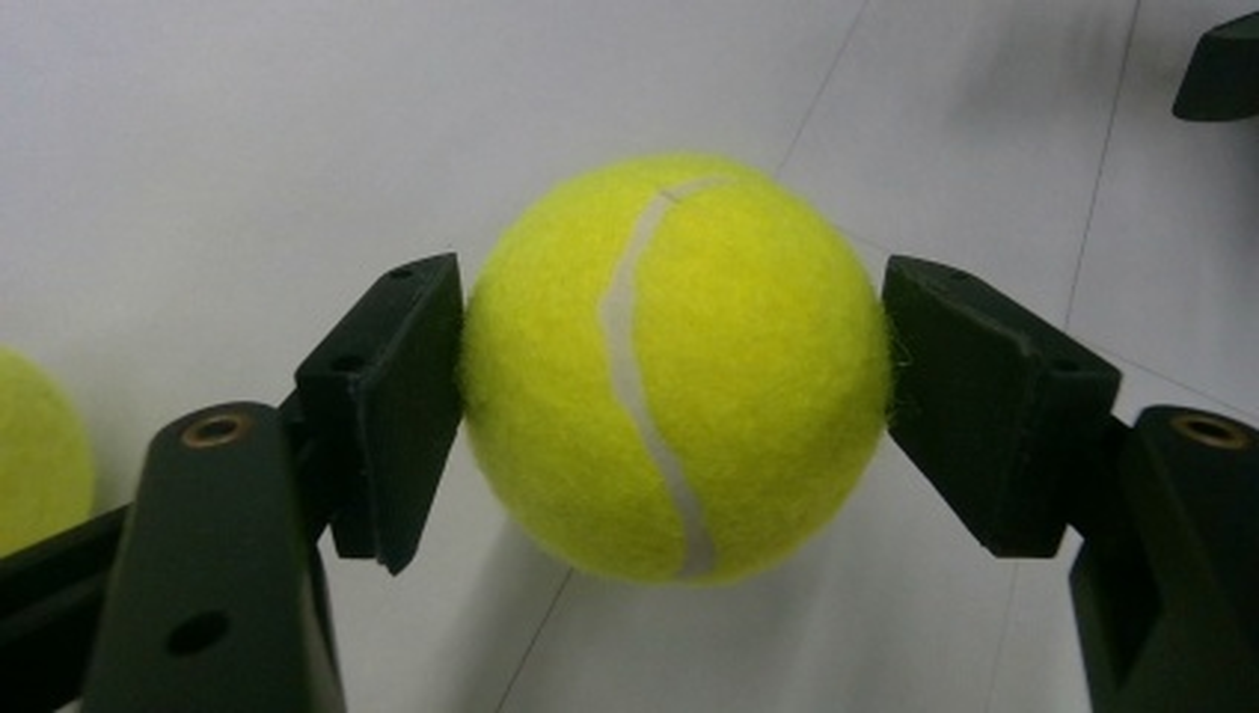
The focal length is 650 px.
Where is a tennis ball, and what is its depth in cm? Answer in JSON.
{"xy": [675, 375], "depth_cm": 8.6}
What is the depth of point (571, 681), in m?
0.129
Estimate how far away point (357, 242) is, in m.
0.169
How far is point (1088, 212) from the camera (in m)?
0.199
